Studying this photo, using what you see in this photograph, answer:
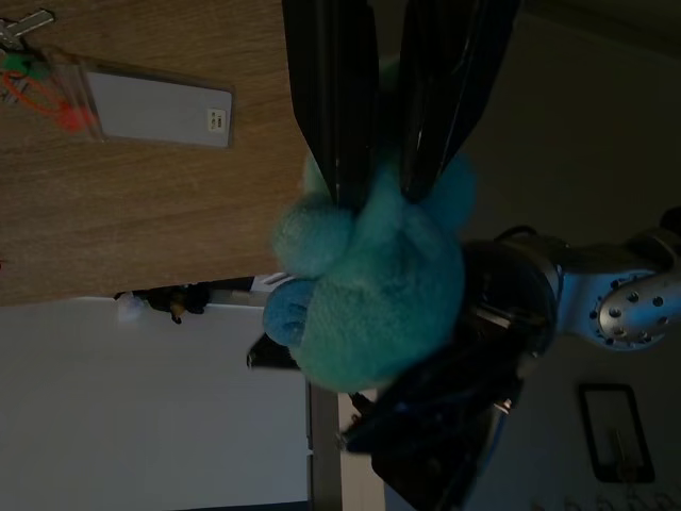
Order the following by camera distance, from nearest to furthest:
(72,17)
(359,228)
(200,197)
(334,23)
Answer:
(334,23) → (359,228) → (72,17) → (200,197)

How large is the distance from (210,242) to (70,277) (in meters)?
0.192

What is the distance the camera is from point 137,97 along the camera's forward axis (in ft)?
0.934

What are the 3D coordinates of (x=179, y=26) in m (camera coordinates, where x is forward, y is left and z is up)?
(0.245, 0.094, 0.138)

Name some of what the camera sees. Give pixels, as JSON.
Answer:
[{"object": "clear card holder", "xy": [155, 105]}]

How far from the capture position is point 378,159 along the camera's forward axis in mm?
89

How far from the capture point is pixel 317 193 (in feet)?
0.325

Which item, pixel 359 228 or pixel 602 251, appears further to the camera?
pixel 602 251

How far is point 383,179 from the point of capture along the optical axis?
9.1 cm

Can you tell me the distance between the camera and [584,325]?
9.33 inches

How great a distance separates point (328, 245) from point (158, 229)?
374 millimetres

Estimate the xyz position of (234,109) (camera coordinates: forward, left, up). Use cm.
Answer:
(30.0, 7.5, 10.8)

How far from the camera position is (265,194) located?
38.7 centimetres

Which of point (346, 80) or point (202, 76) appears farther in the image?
point (202, 76)

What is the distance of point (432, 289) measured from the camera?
101mm

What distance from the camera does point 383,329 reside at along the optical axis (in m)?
0.100

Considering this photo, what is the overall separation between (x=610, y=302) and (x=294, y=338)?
202 mm

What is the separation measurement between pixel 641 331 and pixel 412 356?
196 mm
